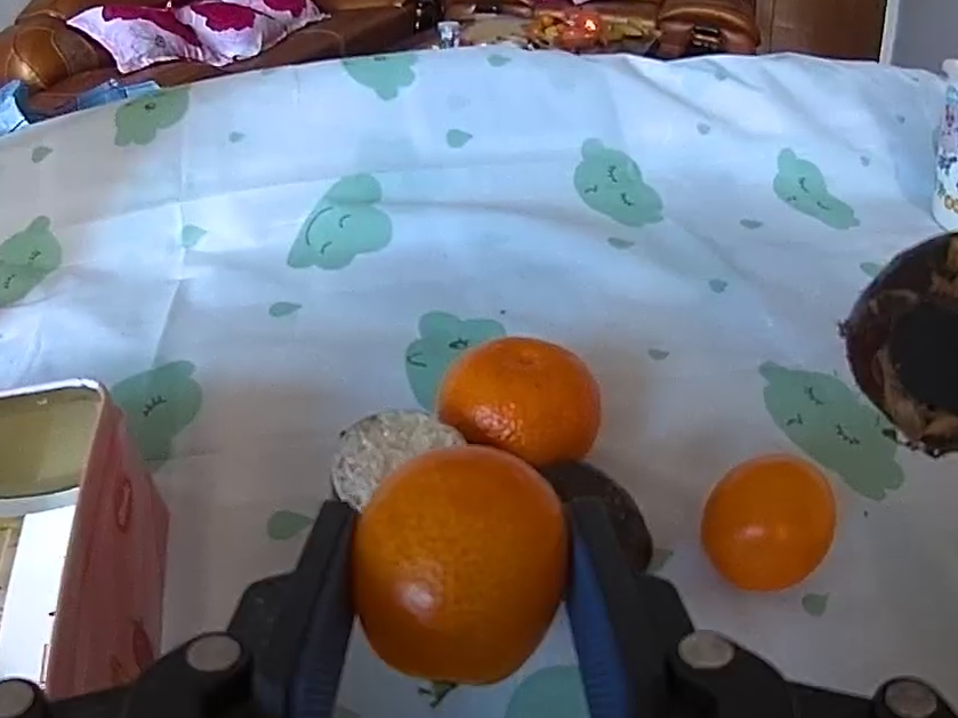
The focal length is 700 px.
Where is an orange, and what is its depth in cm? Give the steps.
Location: (464, 533)
Edges: (353, 564), (566, 564)
Span in pixels = 566 - 353 = 213 px
Actual span ≈ 3.3 cm
Depth = focal length × actual span / span in pixels = 700 × 3.3 / 213 = 10.8 cm
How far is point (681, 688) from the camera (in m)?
0.072
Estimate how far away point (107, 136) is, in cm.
33.9
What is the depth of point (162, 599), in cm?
17.0
